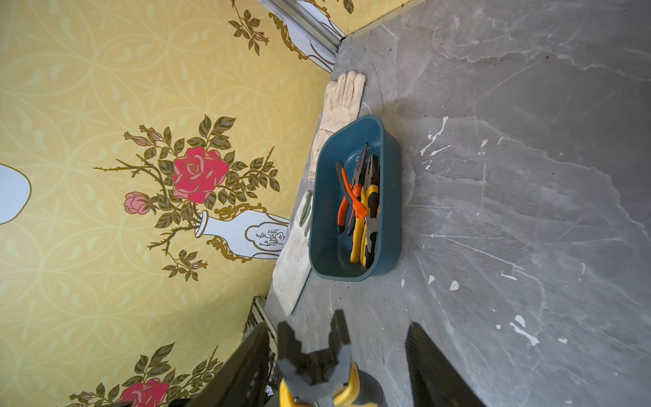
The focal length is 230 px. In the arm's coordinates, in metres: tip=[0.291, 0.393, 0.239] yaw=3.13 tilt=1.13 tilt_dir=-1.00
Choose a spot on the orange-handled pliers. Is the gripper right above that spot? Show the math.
Orange-handled pliers: pixel (358, 175)
Spot straight below the gripper: (505, 319)
Error right in the picture ~ -0.168 m
Error up in the picture ~ 0.216 m
Picture right, in the arm's axes = (cos(yaw), sin(yaw)) = (cos(3.13), sin(3.13)) = (-1.000, 0.012)
Picture up, in the arm's axes = (-sin(yaw), cos(yaw)) = (-0.012, -1.000)
Move = error right * picture right + error up * picture up = -0.168 * (-1.000, 0.012) + 0.216 * (-0.012, -1.000) = (0.165, -0.218) m
Target = tip + move = (0.291, 0.393) + (0.165, -0.218) = (0.456, 0.175) m
Length of the move = sqrt(0.165**2 + (-0.218)**2) = 0.273 m
Lined up (within 0.02 m)? 0.273 >= 0.02, so no
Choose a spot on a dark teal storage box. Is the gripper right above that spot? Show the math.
Dark teal storage box: pixel (331, 246)
Spot straight below the gripper: (505, 319)
Error right in the picture ~ -0.241 m
Error up in the picture ~ 0.106 m
Picture right, in the arm's axes = (cos(yaw), sin(yaw)) = (cos(3.13), sin(3.13)) = (-1.000, 0.012)
Picture up, in the arm's axes = (-sin(yaw), cos(yaw)) = (-0.012, -1.000)
Move = error right * picture right + error up * picture up = -0.241 * (-1.000, 0.012) + 0.106 * (-0.012, -1.000) = (0.240, -0.109) m
Target = tip + move = (0.291, 0.393) + (0.240, -0.109) = (0.531, 0.284) m
Length of the move = sqrt(0.240**2 + (-0.109)**2) = 0.264 m
Lined up (within 0.02 m)? 0.264 >= 0.02, so no
